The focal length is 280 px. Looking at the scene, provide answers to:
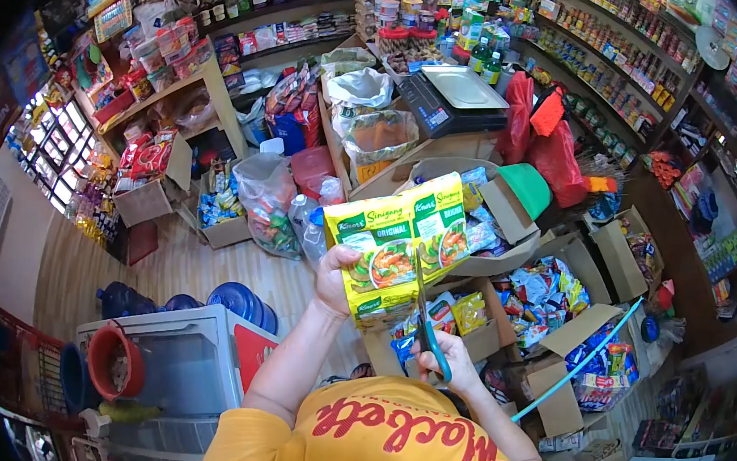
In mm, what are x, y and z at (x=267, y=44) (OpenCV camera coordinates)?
(-646, -1160, 1337)

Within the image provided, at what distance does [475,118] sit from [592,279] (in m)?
1.029

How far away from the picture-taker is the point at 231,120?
4.956 feet

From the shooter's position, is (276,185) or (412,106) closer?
(412,106)

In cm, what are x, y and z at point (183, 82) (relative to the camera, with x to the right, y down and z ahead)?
(-105.4, -83.8, 111.5)

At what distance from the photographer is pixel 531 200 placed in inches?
31.94

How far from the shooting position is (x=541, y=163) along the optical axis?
859 mm

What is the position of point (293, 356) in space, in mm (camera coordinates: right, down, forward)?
(-100, 165, 325)

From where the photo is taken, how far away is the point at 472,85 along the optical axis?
88.6 centimetres

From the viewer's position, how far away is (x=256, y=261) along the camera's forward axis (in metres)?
1.492

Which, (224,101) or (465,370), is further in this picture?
(224,101)

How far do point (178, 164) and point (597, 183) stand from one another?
1.824 m

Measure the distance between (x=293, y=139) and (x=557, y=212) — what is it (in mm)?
1454

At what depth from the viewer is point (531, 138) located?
2.708 ft

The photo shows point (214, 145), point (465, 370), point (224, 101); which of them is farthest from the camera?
point (214, 145)

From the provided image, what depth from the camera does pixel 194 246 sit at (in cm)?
155.1

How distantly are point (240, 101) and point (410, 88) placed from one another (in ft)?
4.189

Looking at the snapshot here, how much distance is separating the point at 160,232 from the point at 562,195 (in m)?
2.185

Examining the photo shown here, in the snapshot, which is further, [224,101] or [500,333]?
[224,101]

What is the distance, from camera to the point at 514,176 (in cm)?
85.5

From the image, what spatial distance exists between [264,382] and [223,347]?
33.6 cm

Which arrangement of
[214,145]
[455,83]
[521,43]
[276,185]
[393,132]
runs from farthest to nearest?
[521,43], [214,145], [276,185], [393,132], [455,83]

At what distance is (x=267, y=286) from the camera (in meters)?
1.389
